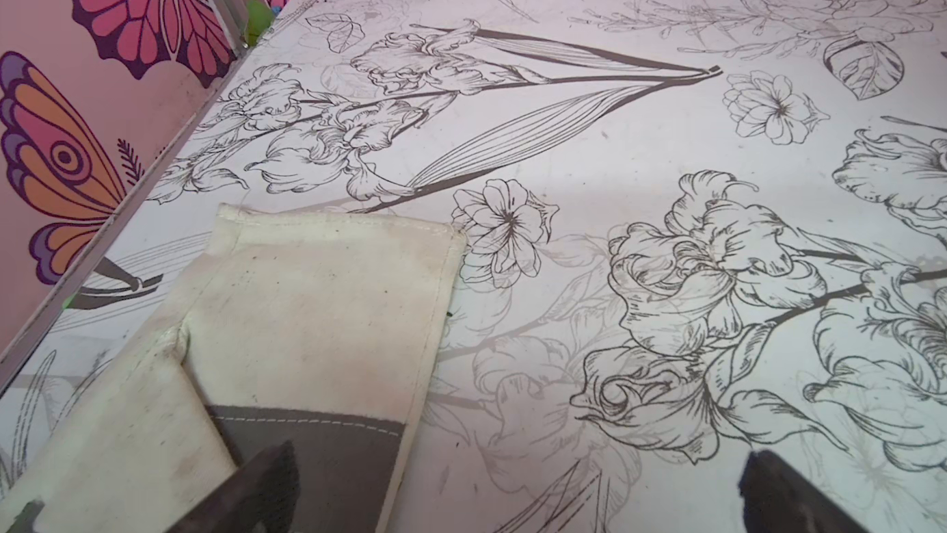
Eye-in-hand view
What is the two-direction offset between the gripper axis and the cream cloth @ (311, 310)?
You'd move 90mm left and 36mm down.
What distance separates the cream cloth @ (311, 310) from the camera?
Roughly 198mm.
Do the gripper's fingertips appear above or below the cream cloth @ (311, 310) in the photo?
In the photo, the gripper's fingertips are below the cream cloth @ (311, 310).
